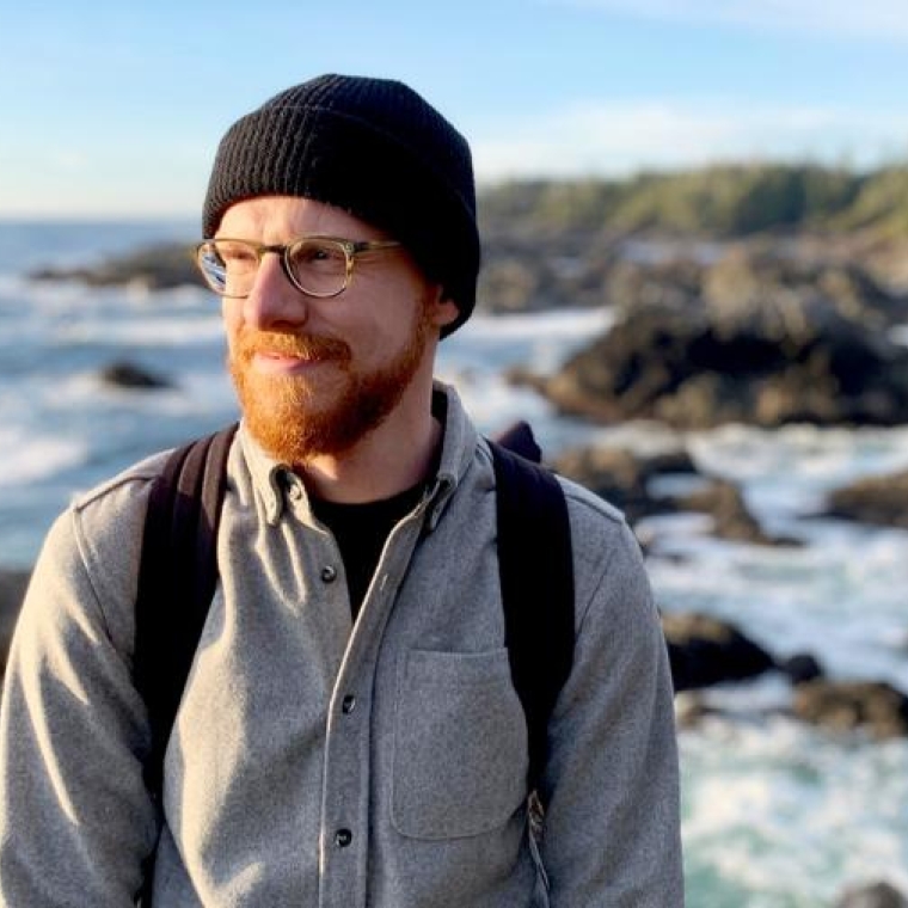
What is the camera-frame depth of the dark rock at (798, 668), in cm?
917.2
